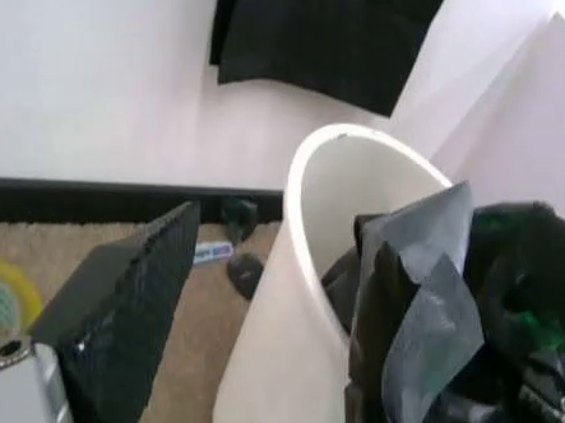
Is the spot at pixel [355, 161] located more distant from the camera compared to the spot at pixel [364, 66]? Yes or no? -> No
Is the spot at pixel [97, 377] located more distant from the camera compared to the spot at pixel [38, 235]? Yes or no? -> No
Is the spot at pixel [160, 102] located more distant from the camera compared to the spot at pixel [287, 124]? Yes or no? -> No
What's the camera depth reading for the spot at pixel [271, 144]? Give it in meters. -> 0.649 metres
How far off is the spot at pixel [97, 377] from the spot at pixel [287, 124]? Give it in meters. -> 0.571 metres
